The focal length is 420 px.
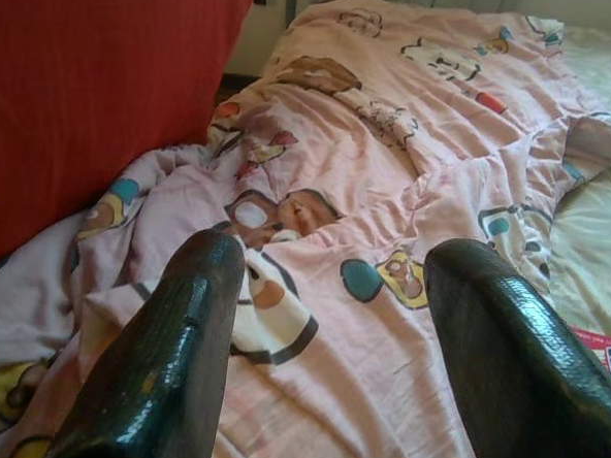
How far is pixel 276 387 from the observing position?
0.308 m

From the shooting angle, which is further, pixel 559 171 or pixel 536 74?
pixel 536 74

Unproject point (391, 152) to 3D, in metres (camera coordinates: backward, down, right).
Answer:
(-0.652, -0.121, 0.134)

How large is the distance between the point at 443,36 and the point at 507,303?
1145mm

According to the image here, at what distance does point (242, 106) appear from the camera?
0.833 meters

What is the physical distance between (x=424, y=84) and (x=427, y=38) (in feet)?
0.860

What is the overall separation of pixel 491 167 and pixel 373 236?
0.803 feet

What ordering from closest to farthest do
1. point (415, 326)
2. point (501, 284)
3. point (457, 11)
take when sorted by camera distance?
point (501, 284) < point (415, 326) < point (457, 11)

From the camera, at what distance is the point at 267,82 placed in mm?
890

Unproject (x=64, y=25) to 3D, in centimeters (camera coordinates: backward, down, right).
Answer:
(-27.0, -13.4, -15.9)

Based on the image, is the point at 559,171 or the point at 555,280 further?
the point at 559,171

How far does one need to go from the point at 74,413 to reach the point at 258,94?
33.09 inches

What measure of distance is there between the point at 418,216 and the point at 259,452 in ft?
1.064

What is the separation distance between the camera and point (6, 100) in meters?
0.259

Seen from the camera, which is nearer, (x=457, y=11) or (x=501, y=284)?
(x=501, y=284)

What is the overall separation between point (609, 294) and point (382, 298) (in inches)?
12.57

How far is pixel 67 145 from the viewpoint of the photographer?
349 mm

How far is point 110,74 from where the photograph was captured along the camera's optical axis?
13.83 inches

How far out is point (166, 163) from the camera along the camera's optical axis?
1.837 feet

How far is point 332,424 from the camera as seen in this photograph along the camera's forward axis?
305mm

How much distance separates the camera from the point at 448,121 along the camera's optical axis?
746 millimetres

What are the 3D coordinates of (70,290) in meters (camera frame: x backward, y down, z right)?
(-0.358, 0.054, -0.205)

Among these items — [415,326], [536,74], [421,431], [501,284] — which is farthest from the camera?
[536,74]
